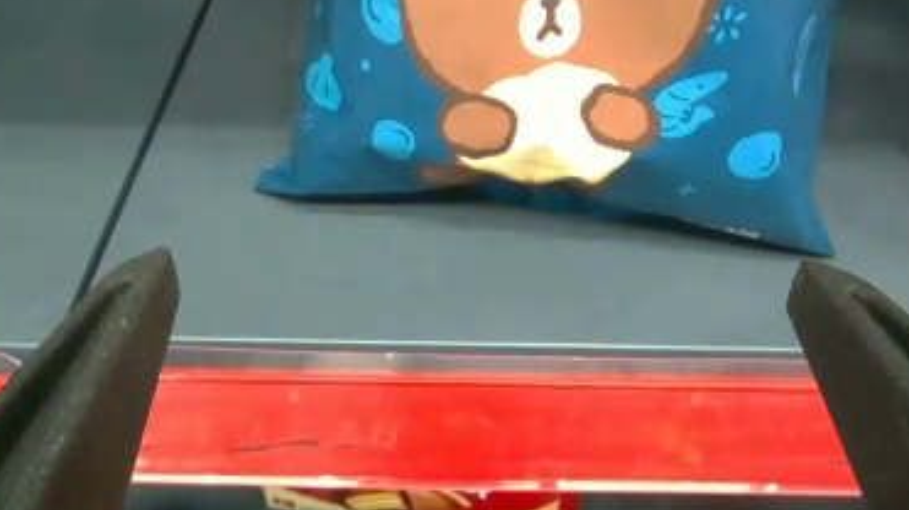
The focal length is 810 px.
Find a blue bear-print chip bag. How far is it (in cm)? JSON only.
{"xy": [572, 33], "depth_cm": 23.5}
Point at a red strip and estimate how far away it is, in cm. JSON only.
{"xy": [461, 425], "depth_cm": 27.2}
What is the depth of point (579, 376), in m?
0.268
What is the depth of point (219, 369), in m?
0.272
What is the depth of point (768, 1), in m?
0.228
